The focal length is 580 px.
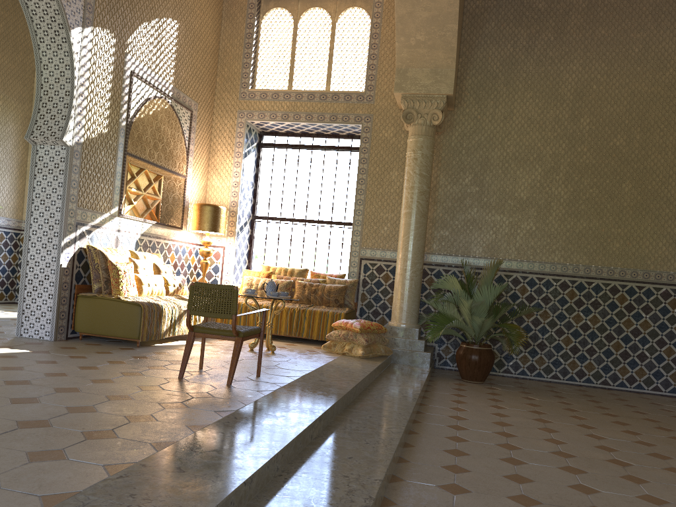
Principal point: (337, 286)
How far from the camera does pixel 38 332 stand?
367 inches

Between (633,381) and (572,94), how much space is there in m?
6.15

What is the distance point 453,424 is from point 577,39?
9.17m

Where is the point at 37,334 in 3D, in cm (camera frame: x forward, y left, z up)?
(933, 479, -77)

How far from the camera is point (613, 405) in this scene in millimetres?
10369

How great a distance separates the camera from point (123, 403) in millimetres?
5674

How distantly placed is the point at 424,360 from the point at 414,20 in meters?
6.67

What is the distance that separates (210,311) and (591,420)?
5.86m

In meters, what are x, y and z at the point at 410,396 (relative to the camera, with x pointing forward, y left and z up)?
(8.43, -1.05, -1.59)

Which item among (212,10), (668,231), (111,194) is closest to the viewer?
(111,194)

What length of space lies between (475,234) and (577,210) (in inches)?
84.5

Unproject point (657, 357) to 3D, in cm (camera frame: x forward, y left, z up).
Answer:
(1200, -657, -146)

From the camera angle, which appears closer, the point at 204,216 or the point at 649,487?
the point at 649,487

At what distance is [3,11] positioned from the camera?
14.0m

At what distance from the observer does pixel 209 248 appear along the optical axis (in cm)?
1323

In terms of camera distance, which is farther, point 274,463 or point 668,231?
point 668,231

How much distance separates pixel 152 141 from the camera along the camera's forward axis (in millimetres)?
11559

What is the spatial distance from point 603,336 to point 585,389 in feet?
3.88

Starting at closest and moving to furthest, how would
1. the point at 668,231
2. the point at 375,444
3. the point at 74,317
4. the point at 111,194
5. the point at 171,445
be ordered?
the point at 171,445 → the point at 375,444 → the point at 74,317 → the point at 111,194 → the point at 668,231

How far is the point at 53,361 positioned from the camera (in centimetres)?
756

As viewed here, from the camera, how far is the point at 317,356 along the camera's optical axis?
10.4m

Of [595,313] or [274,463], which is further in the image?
[595,313]

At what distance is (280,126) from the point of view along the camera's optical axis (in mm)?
14173
